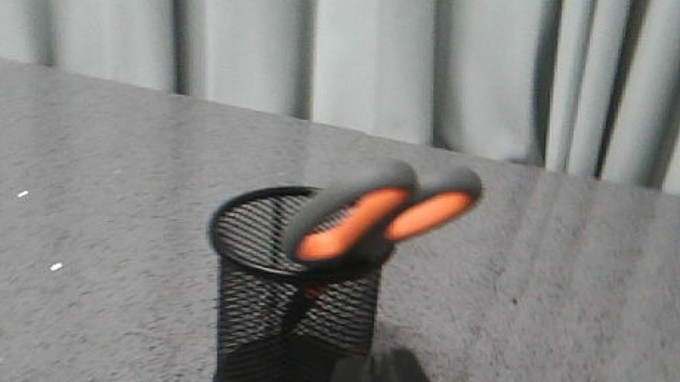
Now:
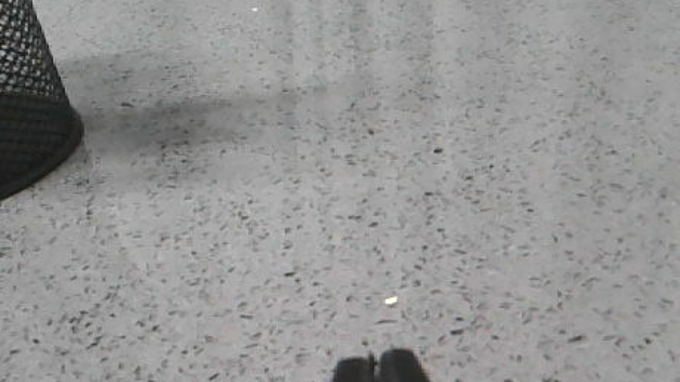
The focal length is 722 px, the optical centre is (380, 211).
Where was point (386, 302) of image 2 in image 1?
out of view
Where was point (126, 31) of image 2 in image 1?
[404, 305]
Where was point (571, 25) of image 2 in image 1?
out of view
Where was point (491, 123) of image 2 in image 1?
out of view
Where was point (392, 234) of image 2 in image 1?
out of view
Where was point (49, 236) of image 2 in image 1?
out of view
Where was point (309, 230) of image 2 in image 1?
out of view
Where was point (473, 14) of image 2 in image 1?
out of view
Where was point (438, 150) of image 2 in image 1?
out of view
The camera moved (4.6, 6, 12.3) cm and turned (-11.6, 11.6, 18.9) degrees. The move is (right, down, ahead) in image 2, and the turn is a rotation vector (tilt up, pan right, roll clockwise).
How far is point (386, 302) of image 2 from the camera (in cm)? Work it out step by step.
Same point in image 1: out of view, so can't triangulate
Depth ≈ 18.9 cm
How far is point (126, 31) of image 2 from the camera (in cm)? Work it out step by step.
Same point in image 1: (404, 305)
Lens distortion: small
With the camera's turn undone = (404, 305) rotated by (11.6, -11.6, -18.9) degrees = (264, 172)
Parallax in y = 172 - 31 = 141 px
Pixels from centre = 172 - 211 = -39 px
Depth = (focal length × move down - pixels from centre × move ahead) / parallax = (722 × 6 - (-39) × 12.3) / 141 = (4332 - (-479.7)) / 141 = 4811.7 / 141 = 34.1 cm
